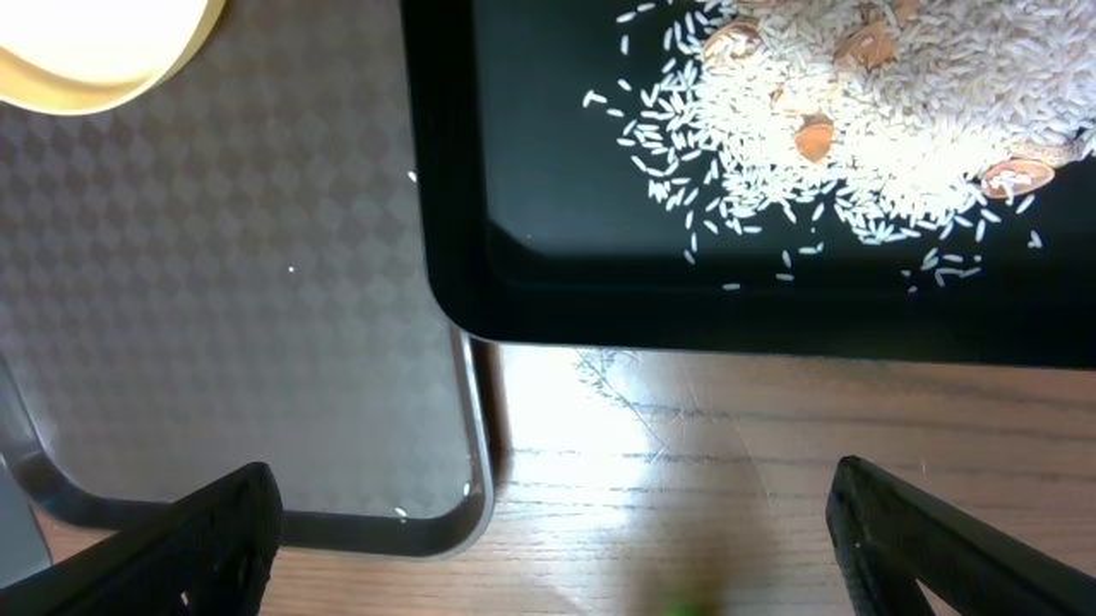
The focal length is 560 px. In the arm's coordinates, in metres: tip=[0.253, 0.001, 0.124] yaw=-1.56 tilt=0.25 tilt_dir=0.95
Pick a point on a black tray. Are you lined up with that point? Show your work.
Black tray: at (557, 266)
Spot straight below the gripper: (610, 307)
Offset right in the image ~ -0.023 m
Offset up in the image ~ 0.012 m
Image right, in the arm's axes = (cos(yaw), sin(yaw)) = (cos(-1.56), sin(-1.56)) = (0.011, -1.000)
Image up, in the arm's axes = (-sin(yaw), cos(yaw)) = (1.000, 0.011)
Move = offset right * image right + offset up * image up = -0.023 * (0.011, -1.000) + 0.012 * (1.000, 0.011) = (0.012, 0.023) m
Goal = tip + move = (0.253, 0.001) + (0.012, 0.023) = (0.265, 0.024) m
Distance to move = sqrt(0.012**2 + 0.023**2) = 0.026 m
Lined up (within 0.02 m)? 0.026 >= 0.02, so no
